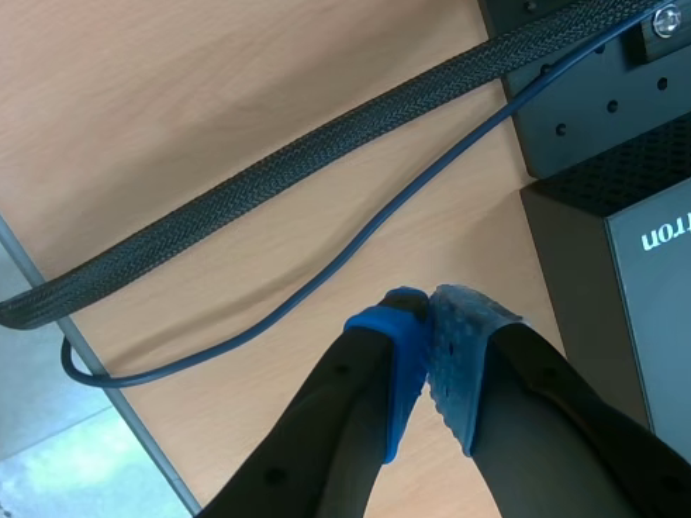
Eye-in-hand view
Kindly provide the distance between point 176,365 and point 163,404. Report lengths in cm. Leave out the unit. 3.2
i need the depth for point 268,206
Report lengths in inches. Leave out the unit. 10.6
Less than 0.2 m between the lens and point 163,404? no
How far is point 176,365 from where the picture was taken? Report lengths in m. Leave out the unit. 0.271
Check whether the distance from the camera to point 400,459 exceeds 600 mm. no
